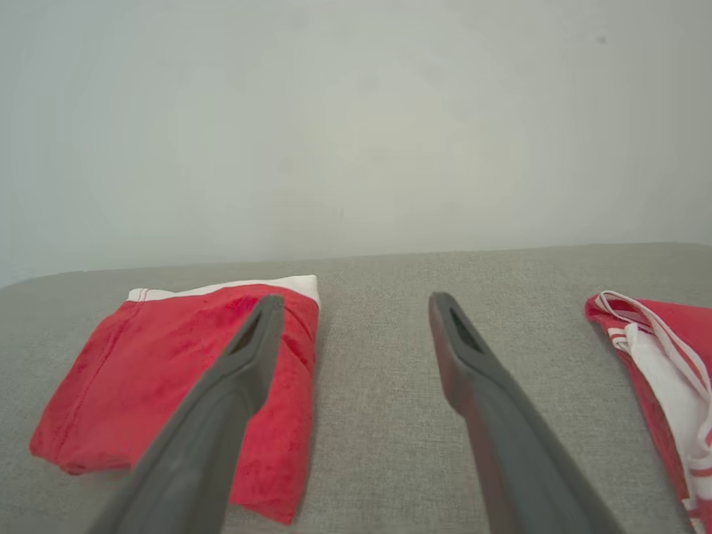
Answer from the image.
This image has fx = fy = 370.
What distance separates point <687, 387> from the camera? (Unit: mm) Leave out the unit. 186
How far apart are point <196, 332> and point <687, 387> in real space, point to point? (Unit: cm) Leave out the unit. 31.3
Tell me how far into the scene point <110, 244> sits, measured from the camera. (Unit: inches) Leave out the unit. 28.5
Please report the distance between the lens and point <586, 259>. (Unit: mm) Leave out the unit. 378
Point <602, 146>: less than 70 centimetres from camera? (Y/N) Y
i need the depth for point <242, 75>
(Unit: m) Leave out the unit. 0.541
